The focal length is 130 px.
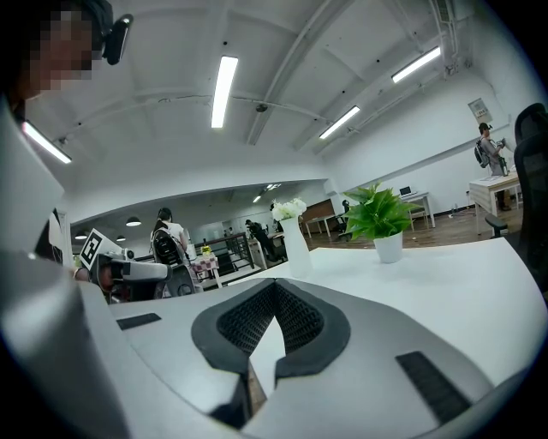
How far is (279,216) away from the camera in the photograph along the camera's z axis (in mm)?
516

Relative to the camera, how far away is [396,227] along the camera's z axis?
1.082ft

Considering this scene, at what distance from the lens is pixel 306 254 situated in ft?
1.660

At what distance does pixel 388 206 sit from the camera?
1.017ft
